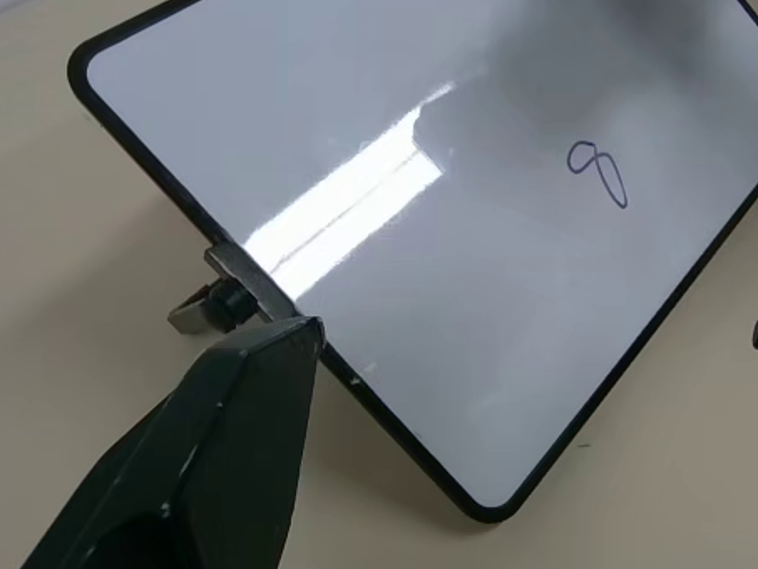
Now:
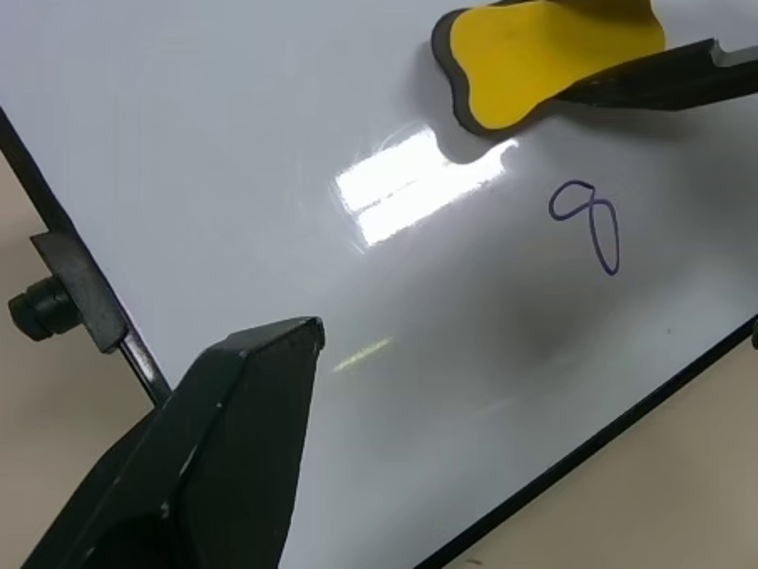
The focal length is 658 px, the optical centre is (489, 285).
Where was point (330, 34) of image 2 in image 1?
[375, 55]
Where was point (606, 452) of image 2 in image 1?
[645, 352]
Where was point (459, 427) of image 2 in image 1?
[544, 348]
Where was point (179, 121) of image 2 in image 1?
[283, 142]
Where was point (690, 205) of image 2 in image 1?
[661, 147]
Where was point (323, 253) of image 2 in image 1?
[415, 229]
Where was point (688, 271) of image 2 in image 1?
[671, 199]
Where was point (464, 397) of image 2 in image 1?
[542, 324]
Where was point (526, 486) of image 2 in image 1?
[602, 384]
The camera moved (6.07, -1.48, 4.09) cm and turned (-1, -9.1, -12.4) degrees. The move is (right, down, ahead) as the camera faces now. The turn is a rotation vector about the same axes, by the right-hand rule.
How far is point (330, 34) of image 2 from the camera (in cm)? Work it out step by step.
Same point in image 1: (375, 55)
Lens distortion: small
With the camera's turn undone = (375, 55) rotated by (1, 9.1, 12.4) degrees = (532, 36)
Disparity in x = 532 − 330 = 202 px
Pixels from centre = 532 − 489 = 43 px
Depth = (focal length × move right − pixels from centre × move ahead) / disparity = (658 × 6.07 − 43 × 4.09) / 202 = (3994.06 − 175.87) / 202 = 3818.19 / 202 = 18.9 cm
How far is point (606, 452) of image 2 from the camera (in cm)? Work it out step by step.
Same point in image 1: (645, 352)
Lens distortion: small
With the camera's turn undone = (645, 352) rotated by (1, 9.1, 12.4) degrees = (741, 389)
Disparity in x = 741 − 606 = 135 px
Pixels from centre = 741 − 489 = 252 px
Depth = (focal length × move right − pixels from centre × move ahead) / disparity = (658 × 6.07 − 252 × 4.09) / 135 = (3994.06 − 1030.68) / 135 = 2963.38 / 135 = 22.0 cm
